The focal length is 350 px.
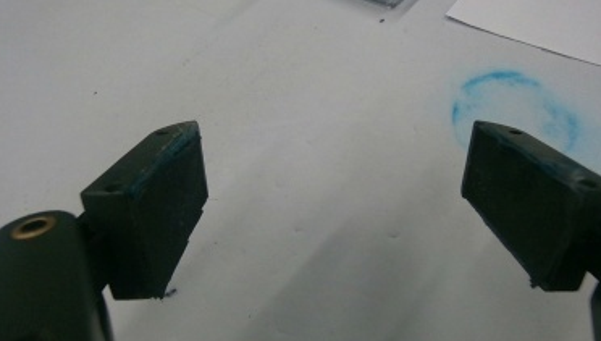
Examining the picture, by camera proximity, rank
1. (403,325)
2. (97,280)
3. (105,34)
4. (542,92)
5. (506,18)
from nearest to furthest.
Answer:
1. (97,280)
2. (403,325)
3. (542,92)
4. (506,18)
5. (105,34)

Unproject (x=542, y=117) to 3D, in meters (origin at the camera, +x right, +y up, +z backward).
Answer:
(0.097, 0.021, -0.135)

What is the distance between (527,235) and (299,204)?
0.08 m

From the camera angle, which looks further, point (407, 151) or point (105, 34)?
point (105, 34)

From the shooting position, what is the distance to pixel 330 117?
0.524 feet

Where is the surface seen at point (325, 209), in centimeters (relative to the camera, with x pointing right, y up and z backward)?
(1.0, -1.5, -13.9)

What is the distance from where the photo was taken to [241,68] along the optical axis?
189 mm

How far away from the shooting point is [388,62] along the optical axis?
0.17m

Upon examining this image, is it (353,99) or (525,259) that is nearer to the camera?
(525,259)

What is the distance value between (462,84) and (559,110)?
1.52 inches

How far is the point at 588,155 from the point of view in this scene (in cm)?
12.3

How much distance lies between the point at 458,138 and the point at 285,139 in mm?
74

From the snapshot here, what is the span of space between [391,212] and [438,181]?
0.02 metres

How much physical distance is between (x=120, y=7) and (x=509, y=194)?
0.891 feet

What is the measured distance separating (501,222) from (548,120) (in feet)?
0.24

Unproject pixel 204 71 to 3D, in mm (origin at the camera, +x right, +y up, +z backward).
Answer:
(-53, 54, -195)

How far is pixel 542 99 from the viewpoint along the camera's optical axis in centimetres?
13.8

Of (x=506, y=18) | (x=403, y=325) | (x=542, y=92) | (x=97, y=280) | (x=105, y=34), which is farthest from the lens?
(x=105, y=34)

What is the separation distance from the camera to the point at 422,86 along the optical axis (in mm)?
156

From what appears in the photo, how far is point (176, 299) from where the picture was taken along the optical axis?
5.32 inches

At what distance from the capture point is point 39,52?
0.24 metres

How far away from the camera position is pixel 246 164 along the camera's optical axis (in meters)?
0.16

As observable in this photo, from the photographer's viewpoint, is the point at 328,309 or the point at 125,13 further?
the point at 125,13
